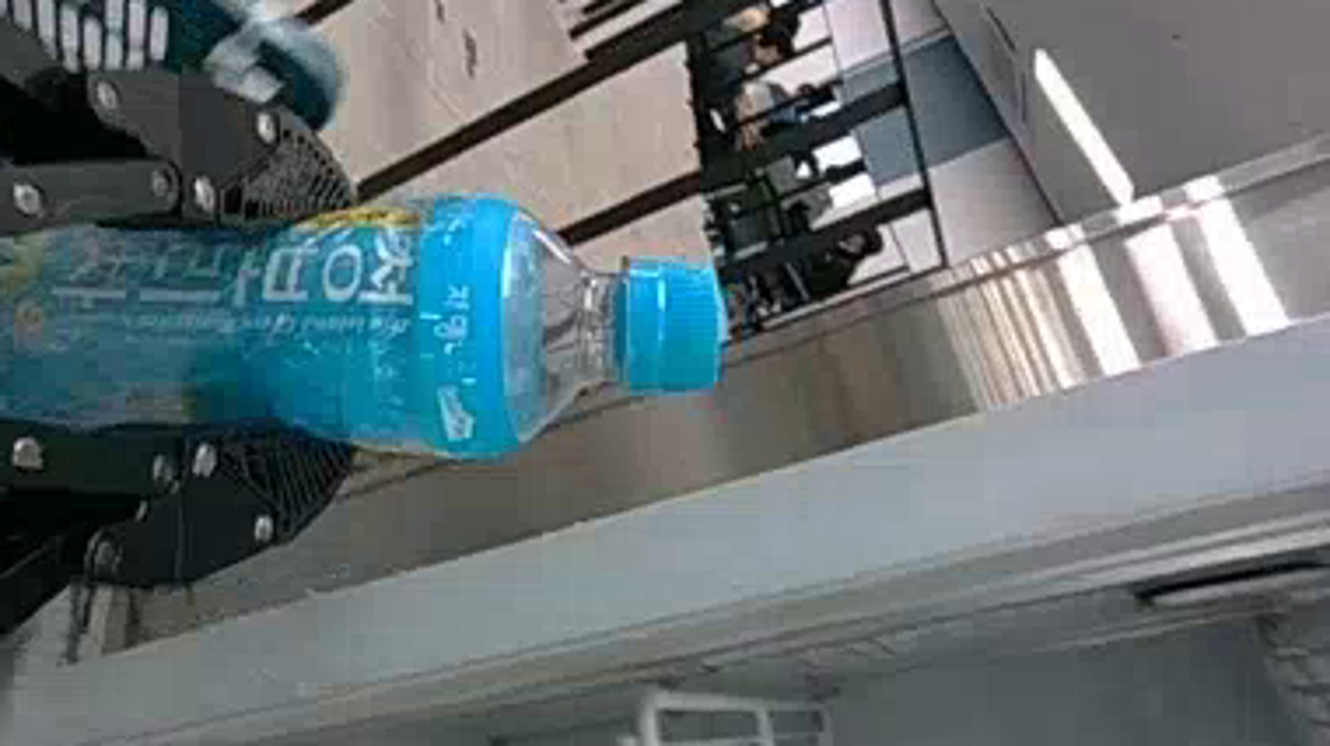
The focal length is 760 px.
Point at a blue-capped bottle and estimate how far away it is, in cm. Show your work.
Position in the image: (411, 327)
Edge pixels: (344, 211), (344, 439)
Apparent size = 439 − 211 = 228 px
Real size ≈ 4.8 cm
Depth = focal length × real size ÷ apparent size = 760 × 4.8 ÷ 228 = 16.0 cm
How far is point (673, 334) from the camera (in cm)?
17.5
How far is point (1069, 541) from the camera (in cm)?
21.6
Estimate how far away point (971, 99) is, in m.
5.80
